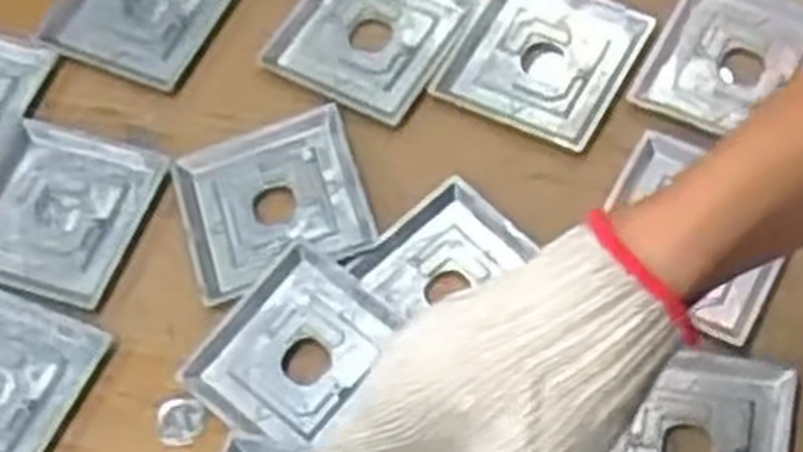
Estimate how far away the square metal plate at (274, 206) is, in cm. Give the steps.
Edges: (186, 239), (360, 173)
Real span ≈ 9.3 cm
Span in pixels = √((360 - 186)² + (239 - 173)²) = 186 px
Focal length ≈ 1200 px
Distance from the camera = focal length · real span / span in pixels = 1200 · 9.3 / 186 = 60.0 cm
